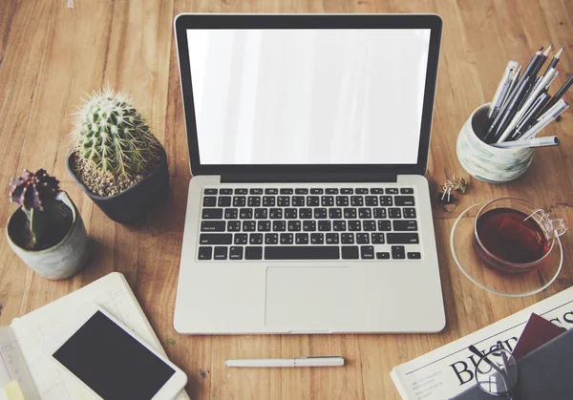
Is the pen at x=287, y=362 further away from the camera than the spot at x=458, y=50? No.
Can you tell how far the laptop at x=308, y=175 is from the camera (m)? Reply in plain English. 1.054 m or so.
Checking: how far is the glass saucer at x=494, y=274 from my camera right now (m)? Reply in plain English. The depth is 1.022 m.
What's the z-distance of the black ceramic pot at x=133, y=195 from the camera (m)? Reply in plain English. It's about 1.002 m away.
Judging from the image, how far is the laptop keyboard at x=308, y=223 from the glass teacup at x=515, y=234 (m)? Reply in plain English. 0.250 m
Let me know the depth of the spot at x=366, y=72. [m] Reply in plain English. It's roughly 1.004 m from the lens.
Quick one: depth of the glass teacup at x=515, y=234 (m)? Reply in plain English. Around 1.026 m.
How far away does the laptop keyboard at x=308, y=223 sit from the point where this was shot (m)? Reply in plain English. 1.030 m from the camera.
